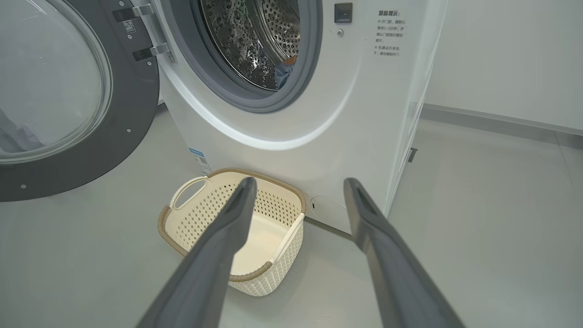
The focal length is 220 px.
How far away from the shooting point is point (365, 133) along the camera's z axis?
0.32 meters

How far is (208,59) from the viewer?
0.46m

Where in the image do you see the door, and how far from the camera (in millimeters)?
(68, 100), 355 millimeters

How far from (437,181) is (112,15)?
0.81 metres

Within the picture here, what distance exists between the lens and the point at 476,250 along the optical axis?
0.46 m

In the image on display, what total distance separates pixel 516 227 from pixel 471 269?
0.576ft

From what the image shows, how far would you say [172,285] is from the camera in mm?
61

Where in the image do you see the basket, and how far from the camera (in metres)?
(200,213), 0.549 metres

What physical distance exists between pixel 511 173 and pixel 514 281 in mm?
353

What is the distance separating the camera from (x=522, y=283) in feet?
1.32

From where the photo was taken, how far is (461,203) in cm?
56.0

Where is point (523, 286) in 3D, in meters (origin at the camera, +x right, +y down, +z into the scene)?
(0.445, 0.203, 0.398)

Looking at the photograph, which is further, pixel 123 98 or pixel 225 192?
pixel 225 192

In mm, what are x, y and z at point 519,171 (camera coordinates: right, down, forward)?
(654, -25, 608)

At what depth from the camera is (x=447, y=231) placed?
50.8cm

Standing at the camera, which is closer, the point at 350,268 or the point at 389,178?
the point at 389,178

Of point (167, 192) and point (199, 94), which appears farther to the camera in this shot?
point (167, 192)

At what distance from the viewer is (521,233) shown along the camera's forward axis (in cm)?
47.6

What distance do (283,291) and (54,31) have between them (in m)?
0.58
